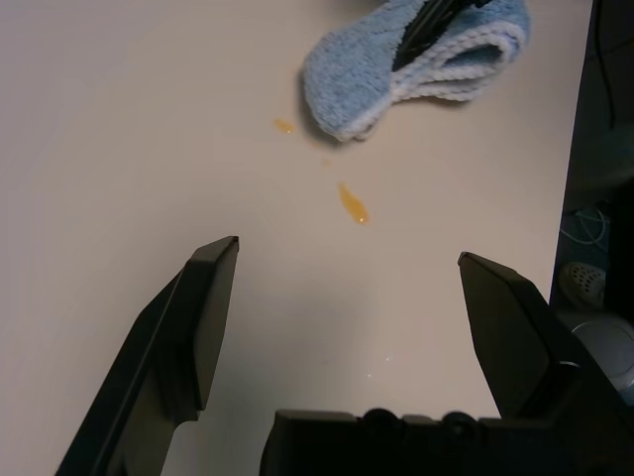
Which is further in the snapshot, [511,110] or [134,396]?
[511,110]

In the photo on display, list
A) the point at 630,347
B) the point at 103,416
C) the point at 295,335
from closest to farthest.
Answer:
1. the point at 103,416
2. the point at 295,335
3. the point at 630,347

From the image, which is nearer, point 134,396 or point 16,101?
point 134,396

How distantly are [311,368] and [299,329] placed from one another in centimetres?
2.5

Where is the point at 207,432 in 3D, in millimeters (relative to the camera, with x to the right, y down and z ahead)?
(-65, 115, 232)

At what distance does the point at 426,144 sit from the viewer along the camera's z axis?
292 millimetres

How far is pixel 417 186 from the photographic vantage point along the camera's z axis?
0.925ft

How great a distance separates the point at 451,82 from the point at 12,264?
333 millimetres

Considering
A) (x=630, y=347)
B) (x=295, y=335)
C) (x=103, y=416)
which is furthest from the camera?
(x=630, y=347)

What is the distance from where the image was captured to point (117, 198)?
0.907ft

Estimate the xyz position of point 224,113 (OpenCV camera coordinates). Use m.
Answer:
(-0.071, -0.097, 0.298)

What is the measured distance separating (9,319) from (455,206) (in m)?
0.31

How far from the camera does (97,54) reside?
307mm

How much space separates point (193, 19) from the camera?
0.32 metres

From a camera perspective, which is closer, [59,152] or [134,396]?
[134,396]

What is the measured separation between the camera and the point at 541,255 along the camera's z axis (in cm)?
26.6

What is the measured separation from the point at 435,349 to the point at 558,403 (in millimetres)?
172

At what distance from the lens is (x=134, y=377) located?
0.227 feet

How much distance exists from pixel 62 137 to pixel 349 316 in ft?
0.81

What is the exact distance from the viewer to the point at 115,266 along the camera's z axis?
26.2cm

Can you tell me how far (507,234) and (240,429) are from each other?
0.22m

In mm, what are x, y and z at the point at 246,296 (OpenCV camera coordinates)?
(-47, 37, 259)

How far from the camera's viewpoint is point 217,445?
0.23 meters
